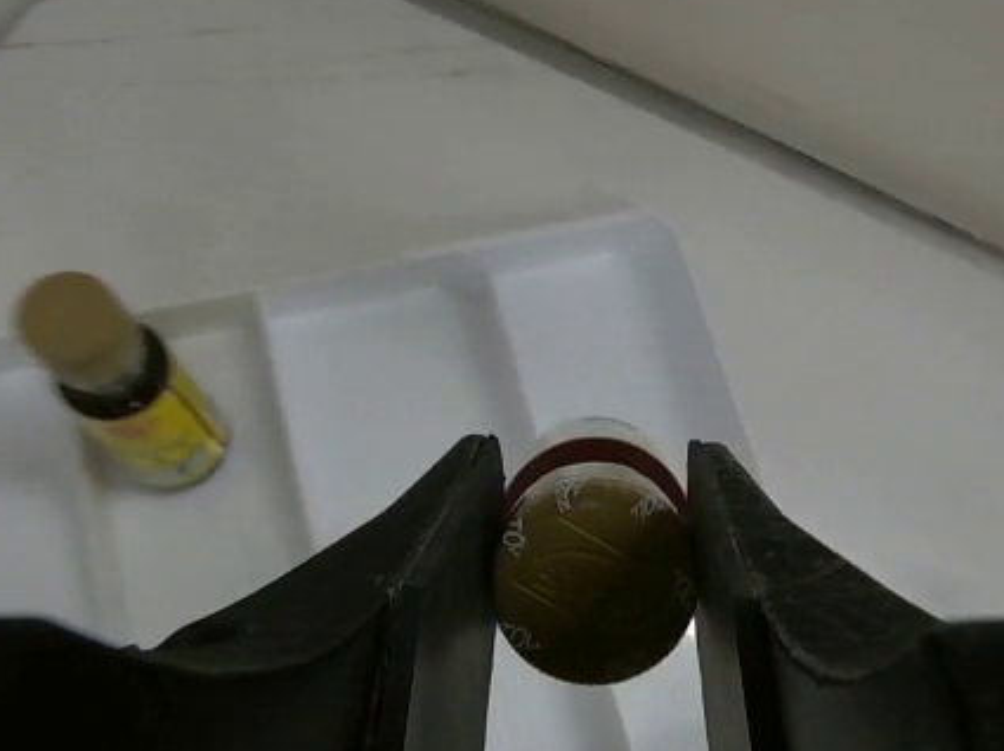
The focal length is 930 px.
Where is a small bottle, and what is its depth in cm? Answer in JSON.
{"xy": [119, 379], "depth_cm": 29.2}
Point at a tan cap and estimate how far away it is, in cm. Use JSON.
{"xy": [76, 327], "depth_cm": 27.2}
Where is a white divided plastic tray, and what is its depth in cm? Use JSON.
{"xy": [350, 379], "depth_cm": 43.6}
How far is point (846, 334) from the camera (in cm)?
51.6
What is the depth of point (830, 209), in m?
0.544
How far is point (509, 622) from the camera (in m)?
0.123
